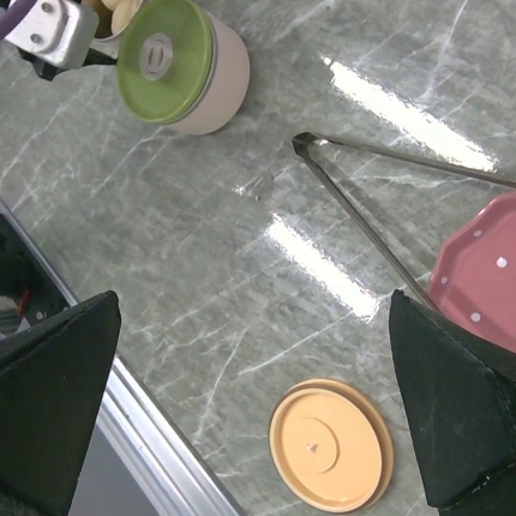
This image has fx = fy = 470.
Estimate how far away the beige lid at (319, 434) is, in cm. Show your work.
True size ≈ 11.0 cm
Endpoints: (283, 398), (380, 495)
Size in the image = √((380 − 283)² + (495 − 398)²) = 137 px
Distance from the camera = focal length × true size ÷ size in the image = 470 × 11.0 ÷ 137 = 37.7 cm
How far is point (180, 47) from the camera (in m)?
0.416
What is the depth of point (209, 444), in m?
0.487
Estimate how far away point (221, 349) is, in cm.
47.9
